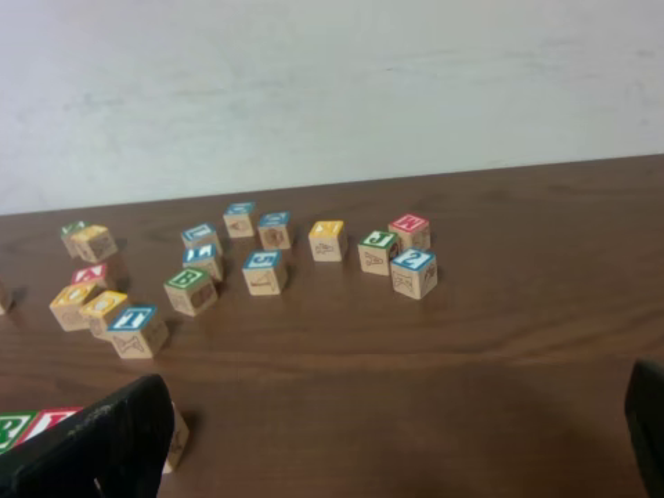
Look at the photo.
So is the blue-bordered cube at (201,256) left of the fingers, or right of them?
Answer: left
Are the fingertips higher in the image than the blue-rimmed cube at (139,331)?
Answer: no
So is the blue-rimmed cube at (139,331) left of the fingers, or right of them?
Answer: left
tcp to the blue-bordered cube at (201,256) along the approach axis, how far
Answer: 12.5 in
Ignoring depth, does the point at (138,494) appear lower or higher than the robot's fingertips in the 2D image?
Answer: lower
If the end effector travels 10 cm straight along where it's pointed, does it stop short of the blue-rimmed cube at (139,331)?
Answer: yes
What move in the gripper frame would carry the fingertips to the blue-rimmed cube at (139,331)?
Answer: left by 7.6 in, down by 5.2 in and forward by 8.4 in
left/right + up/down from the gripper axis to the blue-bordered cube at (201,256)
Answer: left by 7.2 in and down by 4.6 in
